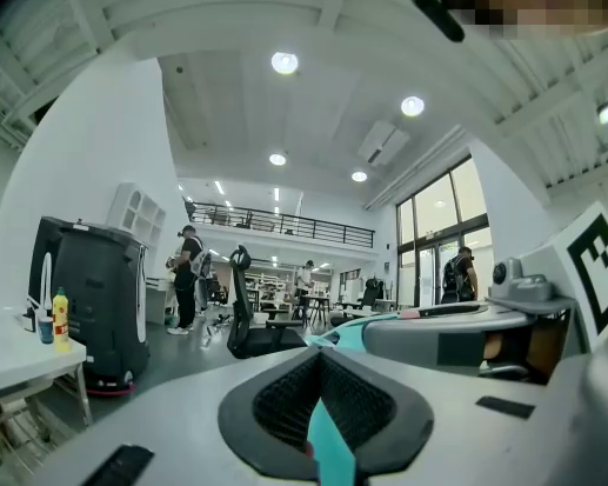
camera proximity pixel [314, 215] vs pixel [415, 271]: pixel [415, 271]
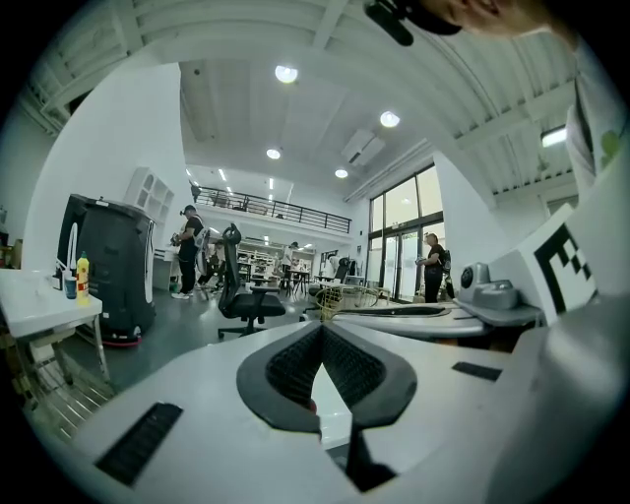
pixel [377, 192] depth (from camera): 5.6 m
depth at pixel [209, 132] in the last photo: 4.0 m
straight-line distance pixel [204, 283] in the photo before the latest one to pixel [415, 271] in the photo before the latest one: 5.2 m
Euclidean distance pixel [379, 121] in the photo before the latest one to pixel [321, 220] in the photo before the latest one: 3.7 m
